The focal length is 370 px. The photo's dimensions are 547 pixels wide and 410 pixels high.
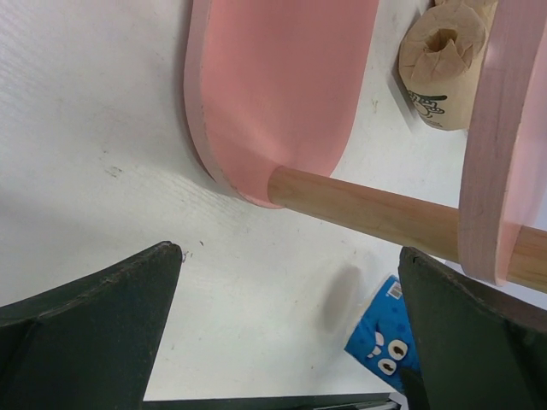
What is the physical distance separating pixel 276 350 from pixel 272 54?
0.295m

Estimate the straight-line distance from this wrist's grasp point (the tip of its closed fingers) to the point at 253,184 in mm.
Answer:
125

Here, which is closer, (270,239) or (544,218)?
(270,239)

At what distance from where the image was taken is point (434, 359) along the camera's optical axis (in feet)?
0.347

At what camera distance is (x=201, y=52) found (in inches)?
8.45

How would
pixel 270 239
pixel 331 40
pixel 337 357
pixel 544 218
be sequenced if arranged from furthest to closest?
pixel 544 218
pixel 337 357
pixel 270 239
pixel 331 40

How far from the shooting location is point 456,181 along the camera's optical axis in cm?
76.5

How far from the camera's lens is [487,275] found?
150 millimetres

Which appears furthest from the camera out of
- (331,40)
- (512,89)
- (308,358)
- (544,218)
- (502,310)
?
(544,218)

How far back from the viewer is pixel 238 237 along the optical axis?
31.0cm

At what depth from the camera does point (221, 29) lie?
0.219m

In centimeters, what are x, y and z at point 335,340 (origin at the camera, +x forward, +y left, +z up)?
(49.9, -8.5, -18.6)

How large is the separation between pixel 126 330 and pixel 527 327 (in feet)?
0.331

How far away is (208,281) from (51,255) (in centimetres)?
11.8

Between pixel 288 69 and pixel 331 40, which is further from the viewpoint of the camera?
pixel 331 40

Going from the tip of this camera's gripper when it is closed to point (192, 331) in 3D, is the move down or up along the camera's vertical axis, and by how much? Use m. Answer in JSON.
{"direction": "down", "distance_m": 0.082}

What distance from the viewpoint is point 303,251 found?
15.31 inches

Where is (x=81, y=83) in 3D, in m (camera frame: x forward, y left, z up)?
(0.197, 0.098, 0.063)

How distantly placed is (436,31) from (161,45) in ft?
1.106

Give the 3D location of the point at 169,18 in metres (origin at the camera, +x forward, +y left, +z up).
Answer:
(0.223, 0.061, 0.110)

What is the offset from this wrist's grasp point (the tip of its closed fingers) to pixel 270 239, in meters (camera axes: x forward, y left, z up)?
(0.194, 0.008, -0.013)

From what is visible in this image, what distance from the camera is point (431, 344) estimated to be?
10.9 centimetres

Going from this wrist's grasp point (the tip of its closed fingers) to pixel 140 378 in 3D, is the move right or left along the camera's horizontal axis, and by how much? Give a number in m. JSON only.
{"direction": "left", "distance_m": 0.048}

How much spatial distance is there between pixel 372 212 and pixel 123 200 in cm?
15.0

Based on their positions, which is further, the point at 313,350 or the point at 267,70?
the point at 313,350

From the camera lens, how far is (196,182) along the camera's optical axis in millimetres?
266

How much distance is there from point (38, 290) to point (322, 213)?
170 mm
